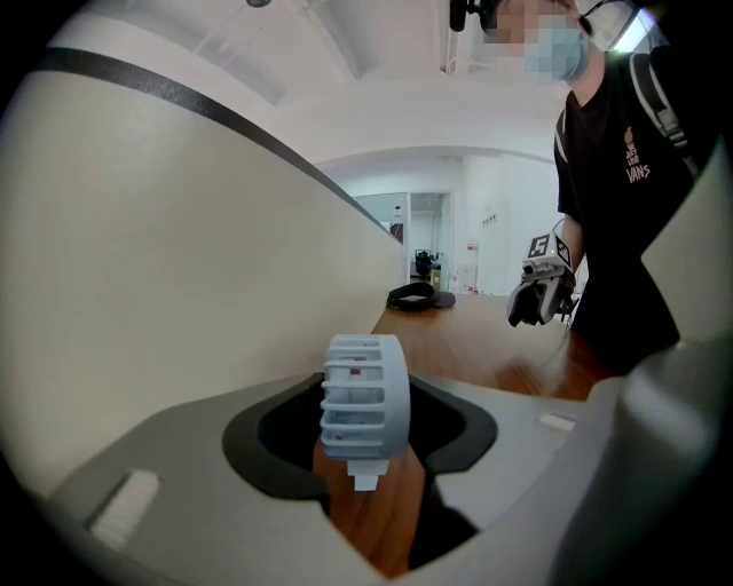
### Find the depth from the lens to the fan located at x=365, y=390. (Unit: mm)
Close to 83 mm.

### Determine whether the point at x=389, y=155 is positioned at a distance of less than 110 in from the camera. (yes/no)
yes

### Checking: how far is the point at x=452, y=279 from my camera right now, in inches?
I'd say 128.7 in.

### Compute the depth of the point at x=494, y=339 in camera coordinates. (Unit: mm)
Its depth is about 333 mm.

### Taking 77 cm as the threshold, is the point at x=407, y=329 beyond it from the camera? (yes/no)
no

